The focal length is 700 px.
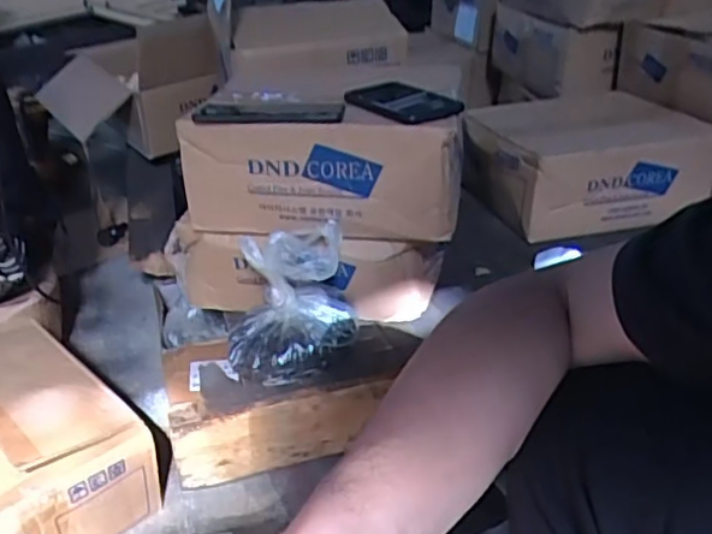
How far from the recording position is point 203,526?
82.6 centimetres

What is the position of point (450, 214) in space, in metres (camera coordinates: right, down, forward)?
(0.109, -0.060, 0.811)

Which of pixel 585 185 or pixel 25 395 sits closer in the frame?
pixel 25 395

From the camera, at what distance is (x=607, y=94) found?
142.3 centimetres

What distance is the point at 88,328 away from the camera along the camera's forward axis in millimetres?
1203

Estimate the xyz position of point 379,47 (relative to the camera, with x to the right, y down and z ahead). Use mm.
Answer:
(40, -373, 1191)

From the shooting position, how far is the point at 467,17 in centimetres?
187.6

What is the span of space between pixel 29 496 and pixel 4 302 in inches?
17.58

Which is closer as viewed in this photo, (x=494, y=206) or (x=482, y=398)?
(x=482, y=398)

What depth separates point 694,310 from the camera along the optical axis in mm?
308

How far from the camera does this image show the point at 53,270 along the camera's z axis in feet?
3.999

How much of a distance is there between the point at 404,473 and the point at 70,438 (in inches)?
23.31

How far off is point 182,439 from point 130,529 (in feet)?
0.530

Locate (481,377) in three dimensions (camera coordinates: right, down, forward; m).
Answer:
(0.060, 0.052, 0.335)

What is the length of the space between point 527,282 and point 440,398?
0.115 metres

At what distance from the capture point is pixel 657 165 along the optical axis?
3.640 feet

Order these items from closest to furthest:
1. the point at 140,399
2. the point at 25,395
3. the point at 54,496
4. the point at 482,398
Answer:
the point at 482,398
the point at 54,496
the point at 25,395
the point at 140,399

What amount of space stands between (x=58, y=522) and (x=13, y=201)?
0.543m

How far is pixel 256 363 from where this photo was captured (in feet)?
2.546

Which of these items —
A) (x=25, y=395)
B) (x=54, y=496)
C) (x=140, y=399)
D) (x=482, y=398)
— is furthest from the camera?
(x=140, y=399)

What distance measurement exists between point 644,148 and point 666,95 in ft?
0.813

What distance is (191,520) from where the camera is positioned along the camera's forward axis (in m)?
0.830
